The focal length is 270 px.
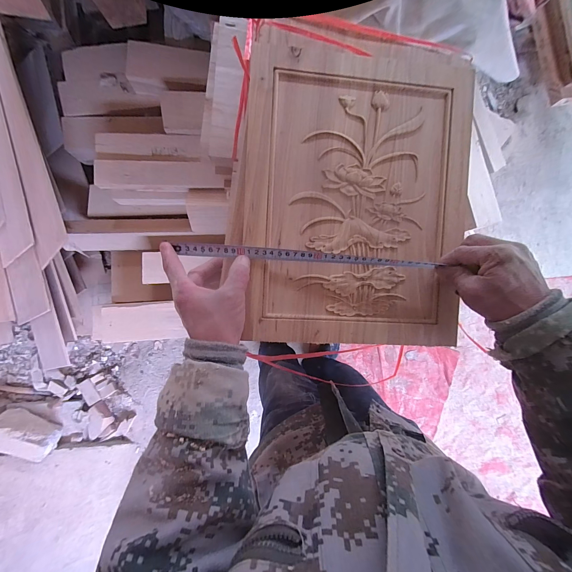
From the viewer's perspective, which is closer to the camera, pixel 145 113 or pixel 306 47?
pixel 306 47

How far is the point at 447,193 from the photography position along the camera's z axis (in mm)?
374

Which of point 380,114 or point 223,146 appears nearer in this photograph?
point 380,114

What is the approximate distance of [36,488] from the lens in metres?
1.200

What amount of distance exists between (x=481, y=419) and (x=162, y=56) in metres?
2.118

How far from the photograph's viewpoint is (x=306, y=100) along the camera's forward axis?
35.6cm

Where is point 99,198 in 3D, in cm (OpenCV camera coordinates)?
(-67.2, -31.5, 97.5)

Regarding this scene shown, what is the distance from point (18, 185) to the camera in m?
0.977

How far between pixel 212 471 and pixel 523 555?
9.33 inches

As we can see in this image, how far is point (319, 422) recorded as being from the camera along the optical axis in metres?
0.517

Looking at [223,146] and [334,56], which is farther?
[223,146]

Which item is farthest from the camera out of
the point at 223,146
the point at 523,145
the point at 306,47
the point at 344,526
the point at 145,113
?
the point at 523,145

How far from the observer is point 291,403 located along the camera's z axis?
0.656 m

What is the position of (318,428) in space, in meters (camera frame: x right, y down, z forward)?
(0.060, 0.266, 0.504)

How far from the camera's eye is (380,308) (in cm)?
37.7

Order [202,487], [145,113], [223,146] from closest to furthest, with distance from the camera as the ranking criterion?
[202,487]
[223,146]
[145,113]

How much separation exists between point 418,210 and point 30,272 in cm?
133.7

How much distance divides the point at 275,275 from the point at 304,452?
1.084 ft

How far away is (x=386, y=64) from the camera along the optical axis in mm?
361

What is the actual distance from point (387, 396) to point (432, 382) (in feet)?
0.791

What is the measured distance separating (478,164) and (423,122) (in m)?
0.968

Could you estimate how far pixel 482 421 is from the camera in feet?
4.490

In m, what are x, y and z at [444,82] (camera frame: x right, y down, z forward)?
(0.217, -0.279, 0.370)
